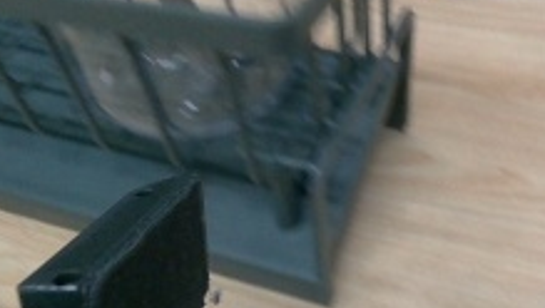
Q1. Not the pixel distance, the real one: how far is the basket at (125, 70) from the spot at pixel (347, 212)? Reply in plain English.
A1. Roughly 8.0 centimeters in a straight line.

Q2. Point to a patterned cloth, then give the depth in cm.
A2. I can't find the patterned cloth in this picture.

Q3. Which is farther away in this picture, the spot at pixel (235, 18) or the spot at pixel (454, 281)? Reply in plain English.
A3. The spot at pixel (454, 281), it's more distant.

